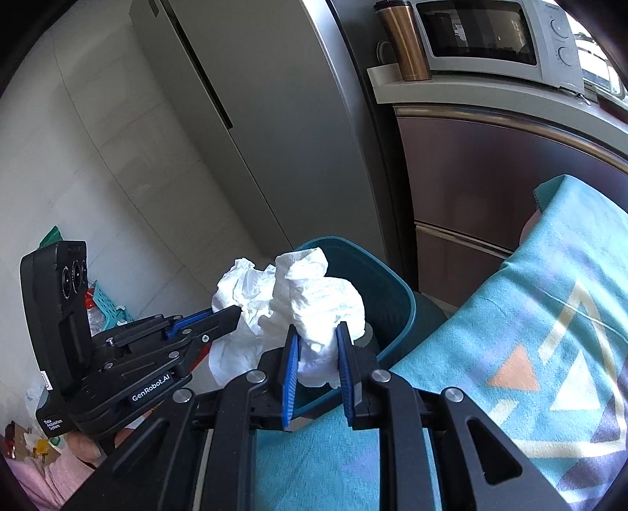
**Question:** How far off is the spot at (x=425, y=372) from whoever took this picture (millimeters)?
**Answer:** The spot at (x=425, y=372) sits about 120 mm away.

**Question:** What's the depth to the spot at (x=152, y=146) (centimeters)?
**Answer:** 84.2 cm, roughly.

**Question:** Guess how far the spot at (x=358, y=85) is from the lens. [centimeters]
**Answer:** Roughly 38.3 cm from the viewpoint.

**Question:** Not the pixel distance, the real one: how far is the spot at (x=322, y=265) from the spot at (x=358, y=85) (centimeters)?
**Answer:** Approximately 46.3 cm.

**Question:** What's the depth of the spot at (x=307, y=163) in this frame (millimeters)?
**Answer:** Approximately 594 mm.

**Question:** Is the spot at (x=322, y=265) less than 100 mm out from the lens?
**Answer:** No.

